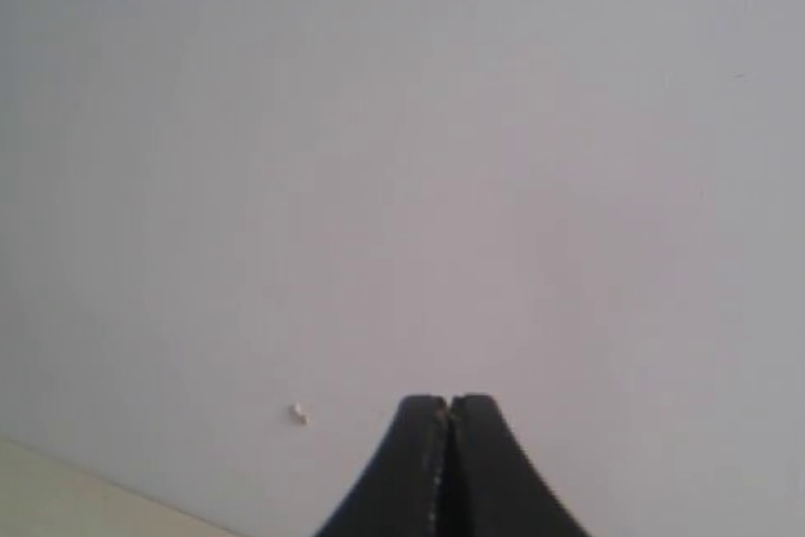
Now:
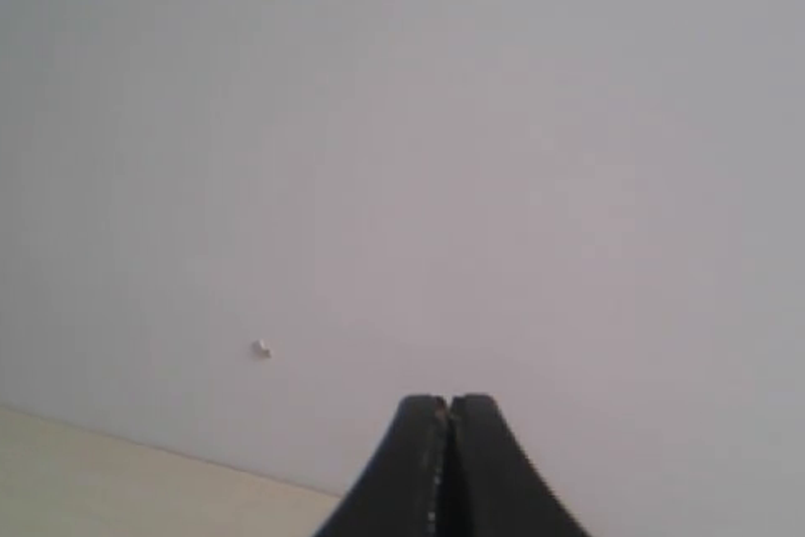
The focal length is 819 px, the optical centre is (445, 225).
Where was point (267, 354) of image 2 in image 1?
[303, 420]
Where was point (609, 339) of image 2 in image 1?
[672, 448]
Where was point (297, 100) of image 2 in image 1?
[363, 163]
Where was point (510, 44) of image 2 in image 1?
[591, 123]
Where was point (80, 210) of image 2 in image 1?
[133, 256]
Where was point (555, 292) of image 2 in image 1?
[617, 390]
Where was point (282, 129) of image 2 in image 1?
[345, 190]
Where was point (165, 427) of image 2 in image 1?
[188, 490]
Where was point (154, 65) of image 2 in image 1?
[224, 117]
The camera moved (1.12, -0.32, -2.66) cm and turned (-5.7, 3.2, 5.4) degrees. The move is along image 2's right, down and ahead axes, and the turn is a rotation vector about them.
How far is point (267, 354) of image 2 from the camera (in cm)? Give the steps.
In image 1: (303, 420)
Lens distortion: small
With the camera's turn undone = (303, 420) rotated by (5.7, -3.2, -5.4) degrees = (274, 352)
Shift in x = 274 - 267 = 7 px, too small to triangulate
Depth by eye ≈ 67.2 cm
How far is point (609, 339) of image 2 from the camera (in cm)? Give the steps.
In image 1: (672, 448)
Lens distortion: small
With the camera's turn undone = (672, 448) rotated by (5.7, -3.2, -5.4) degrees = (635, 341)
Shift in x = 635 - 609 = 26 px
Pixels from centre = 635 - 445 = 190 px
Depth = (focal length * move right - pixels from centre * move ahead) / shift = (819 * 1.12 - 190 * (-2.66)) / 26 = (917.28 - (-505.4)) / 26 = 1422.68 / 26 = 54.7 cm
